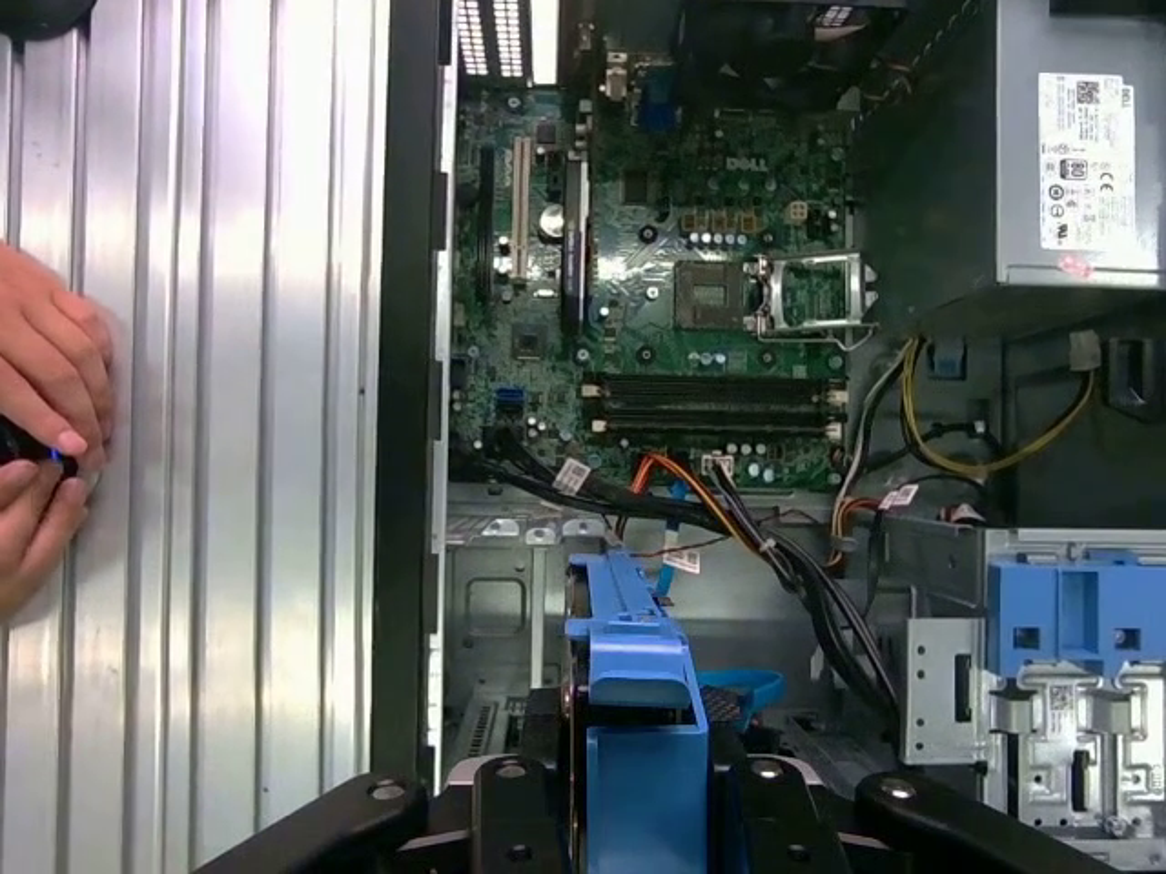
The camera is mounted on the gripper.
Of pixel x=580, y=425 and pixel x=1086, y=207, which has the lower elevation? Pixel x=580, y=425 is lower.
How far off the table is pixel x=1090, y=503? Its height is 9.3 centimeters.
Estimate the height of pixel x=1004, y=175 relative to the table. It's 15.5 centimeters up.
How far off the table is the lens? The camera is at 45.6 centimeters.
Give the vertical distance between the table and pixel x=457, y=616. Its height is 0.0 centimeters.
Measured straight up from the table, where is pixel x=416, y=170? It's 17.3 centimeters up.
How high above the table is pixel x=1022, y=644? It's 16.0 centimeters up.
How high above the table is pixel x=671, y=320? Its height is 1.5 centimeters.
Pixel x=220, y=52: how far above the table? Its height is 0.0 centimeters.
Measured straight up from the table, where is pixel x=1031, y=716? Its height is 16.1 centimeters.
